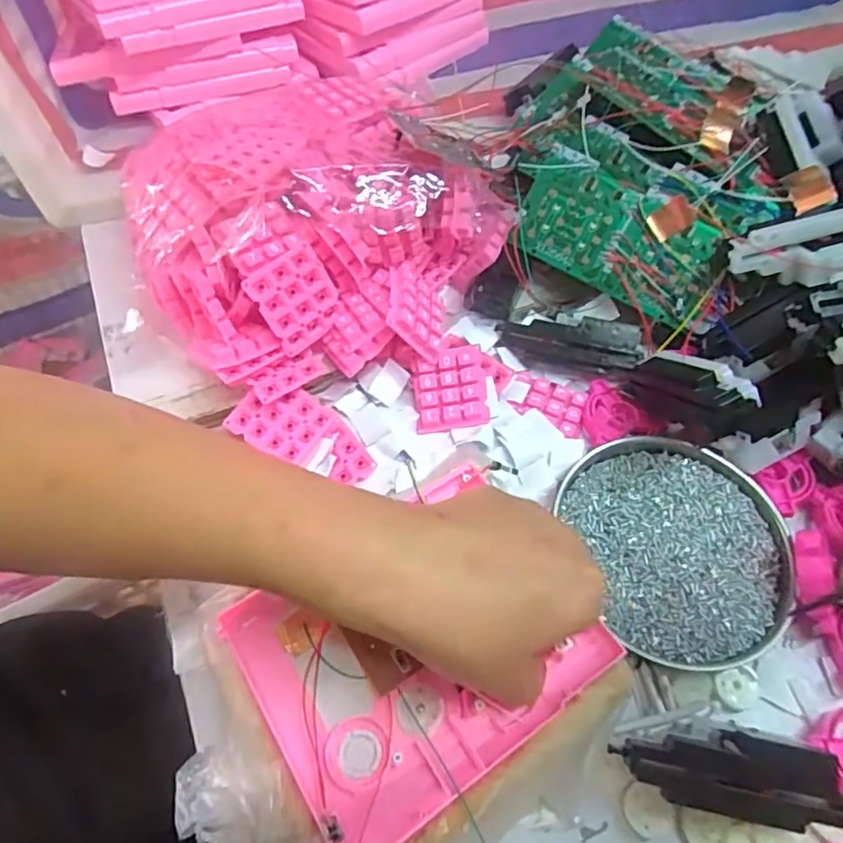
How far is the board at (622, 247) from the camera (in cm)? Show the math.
Edges: (529, 186), (711, 283)
Physical size ≈ 14.5 cm
Apparent size = √((711 - 529)² + (283 - 186)²) = 206 px
Focal length ≈ 600 px
Distance from the camera = focal length × physical size / apparent size = 600 × 14.5 / 206 = 42.2 cm
